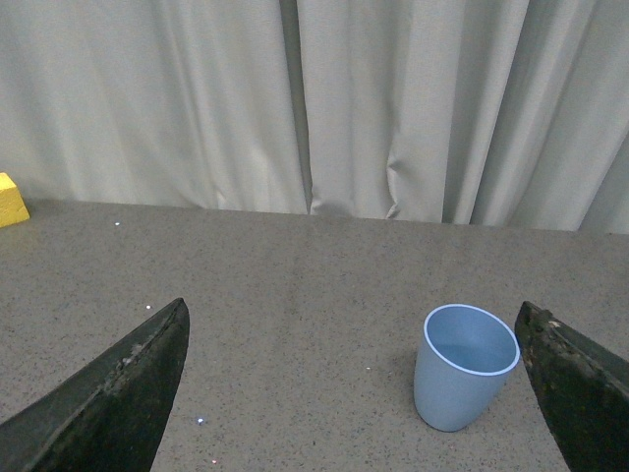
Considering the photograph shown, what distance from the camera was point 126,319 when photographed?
1.536 ft

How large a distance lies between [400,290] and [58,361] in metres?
0.417

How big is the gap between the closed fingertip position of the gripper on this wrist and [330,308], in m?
0.407

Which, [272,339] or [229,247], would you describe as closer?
[272,339]

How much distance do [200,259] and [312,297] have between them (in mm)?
182

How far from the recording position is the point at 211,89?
1.889 feet

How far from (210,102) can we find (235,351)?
0.367 metres

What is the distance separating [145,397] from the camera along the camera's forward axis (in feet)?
0.253

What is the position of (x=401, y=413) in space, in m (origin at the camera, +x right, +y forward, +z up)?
(0.086, 0.384, -0.169)

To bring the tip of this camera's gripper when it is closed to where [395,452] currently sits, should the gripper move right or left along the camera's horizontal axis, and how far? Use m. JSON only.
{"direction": "right", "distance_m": 0.064}

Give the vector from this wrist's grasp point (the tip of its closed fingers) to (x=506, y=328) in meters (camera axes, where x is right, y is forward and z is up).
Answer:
(0.158, 0.239, -0.058)

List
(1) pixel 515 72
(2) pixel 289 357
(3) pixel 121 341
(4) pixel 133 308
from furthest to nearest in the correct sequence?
(1) pixel 515 72, (4) pixel 133 308, (2) pixel 289 357, (3) pixel 121 341

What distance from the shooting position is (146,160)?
2.119 ft

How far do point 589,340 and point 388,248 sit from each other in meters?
0.559

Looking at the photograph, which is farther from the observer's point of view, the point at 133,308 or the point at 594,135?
the point at 594,135

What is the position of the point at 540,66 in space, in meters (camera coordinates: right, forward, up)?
(0.328, 0.564, 0.254)

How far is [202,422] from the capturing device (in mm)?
367

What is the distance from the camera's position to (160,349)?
8.2 cm

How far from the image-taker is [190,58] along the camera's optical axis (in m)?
0.548

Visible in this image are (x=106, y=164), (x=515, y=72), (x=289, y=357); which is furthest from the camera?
(x=106, y=164)

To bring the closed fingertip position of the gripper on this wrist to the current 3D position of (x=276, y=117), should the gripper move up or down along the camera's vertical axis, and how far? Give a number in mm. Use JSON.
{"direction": "up", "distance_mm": 207}

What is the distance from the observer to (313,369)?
422 mm

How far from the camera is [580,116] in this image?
61.8 centimetres

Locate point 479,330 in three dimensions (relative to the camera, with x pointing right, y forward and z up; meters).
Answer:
(0.153, 0.362, -0.082)

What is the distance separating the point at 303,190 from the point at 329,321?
0.266m

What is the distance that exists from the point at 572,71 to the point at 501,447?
55.3cm

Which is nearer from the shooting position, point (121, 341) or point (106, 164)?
point (121, 341)
